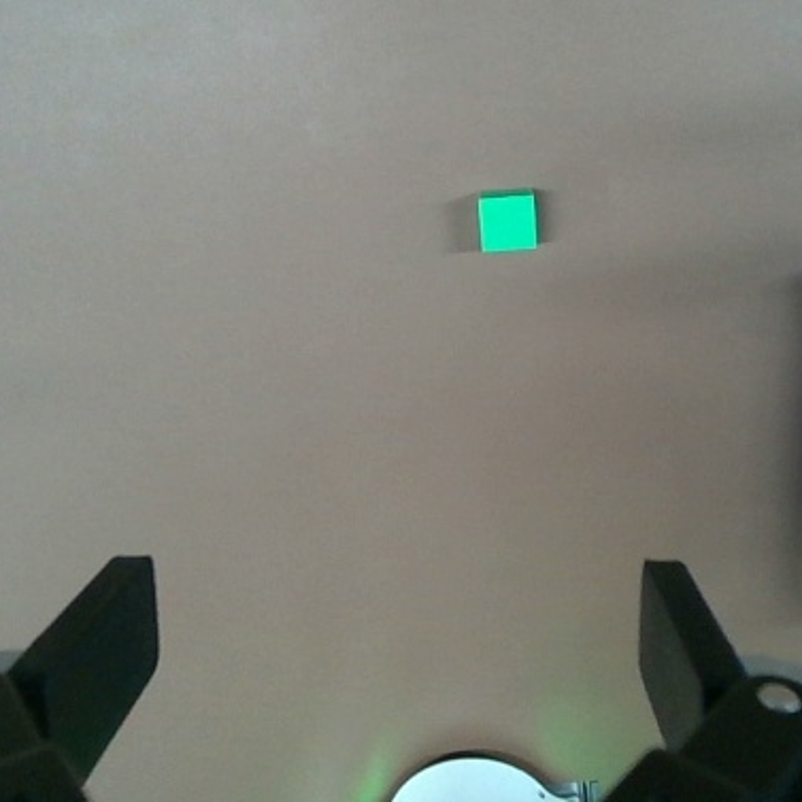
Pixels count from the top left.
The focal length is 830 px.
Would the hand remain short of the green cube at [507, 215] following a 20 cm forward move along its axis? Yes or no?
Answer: yes
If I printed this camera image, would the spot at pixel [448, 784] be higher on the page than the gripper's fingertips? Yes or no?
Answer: no
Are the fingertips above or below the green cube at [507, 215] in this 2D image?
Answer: below
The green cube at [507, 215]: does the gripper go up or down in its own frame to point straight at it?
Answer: up
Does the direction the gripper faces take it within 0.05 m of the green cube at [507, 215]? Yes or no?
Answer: no
